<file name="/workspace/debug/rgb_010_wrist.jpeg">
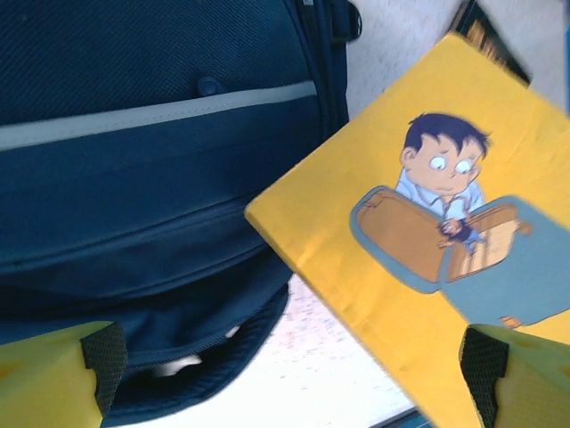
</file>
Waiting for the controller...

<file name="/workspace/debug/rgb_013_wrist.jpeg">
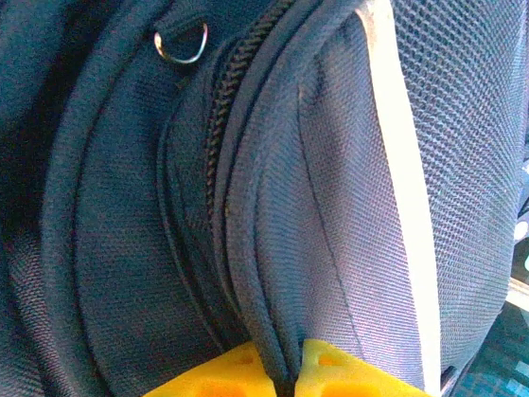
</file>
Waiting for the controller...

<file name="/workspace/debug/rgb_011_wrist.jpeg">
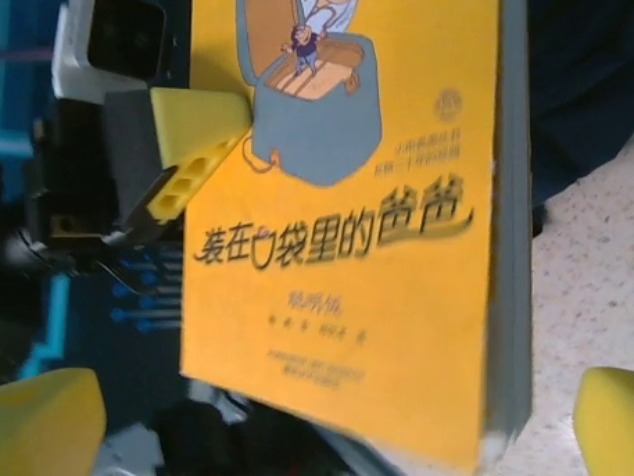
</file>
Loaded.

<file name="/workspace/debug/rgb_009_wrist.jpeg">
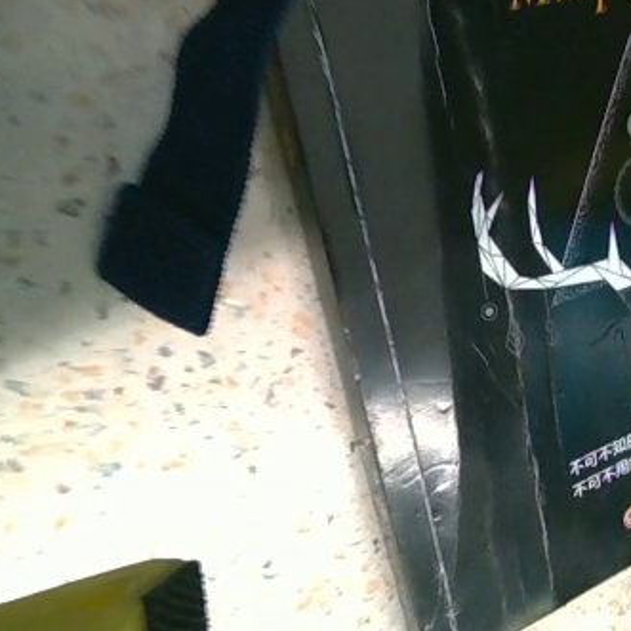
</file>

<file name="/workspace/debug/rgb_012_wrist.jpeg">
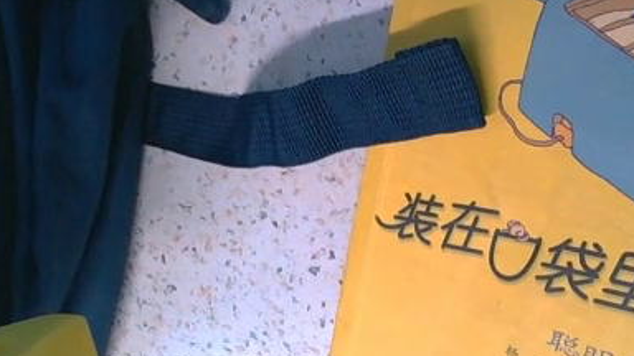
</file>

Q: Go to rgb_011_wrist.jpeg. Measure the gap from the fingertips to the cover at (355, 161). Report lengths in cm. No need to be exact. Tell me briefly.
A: It measures 10cm.
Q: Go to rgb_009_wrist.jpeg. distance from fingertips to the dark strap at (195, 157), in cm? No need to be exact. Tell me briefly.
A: My estimate: 8cm.
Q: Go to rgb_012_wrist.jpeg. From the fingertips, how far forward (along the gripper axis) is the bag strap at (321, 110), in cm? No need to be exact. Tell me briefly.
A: The bag strap at (321, 110) is 11cm ahead.
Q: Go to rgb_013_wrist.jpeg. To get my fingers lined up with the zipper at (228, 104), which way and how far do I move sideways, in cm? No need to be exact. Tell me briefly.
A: Maybe 1cm left.
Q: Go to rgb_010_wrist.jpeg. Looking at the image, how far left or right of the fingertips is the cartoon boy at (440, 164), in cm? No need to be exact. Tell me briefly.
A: 7cm right, more or less.
